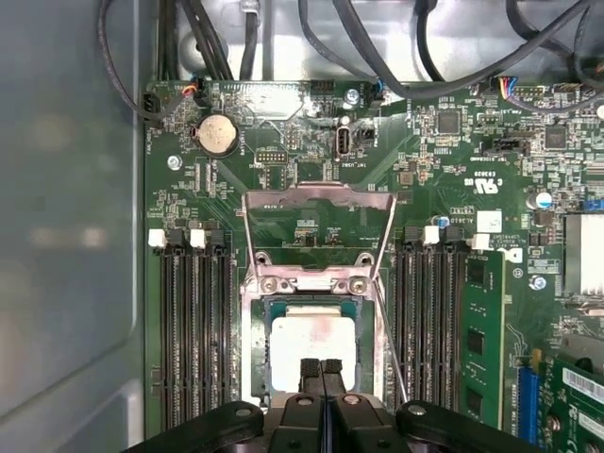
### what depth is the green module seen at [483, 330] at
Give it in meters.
0.177

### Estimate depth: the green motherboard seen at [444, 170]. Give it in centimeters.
19.9

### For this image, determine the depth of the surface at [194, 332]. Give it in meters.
0.198

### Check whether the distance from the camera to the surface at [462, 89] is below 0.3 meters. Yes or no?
Yes

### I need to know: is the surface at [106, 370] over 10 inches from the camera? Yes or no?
No

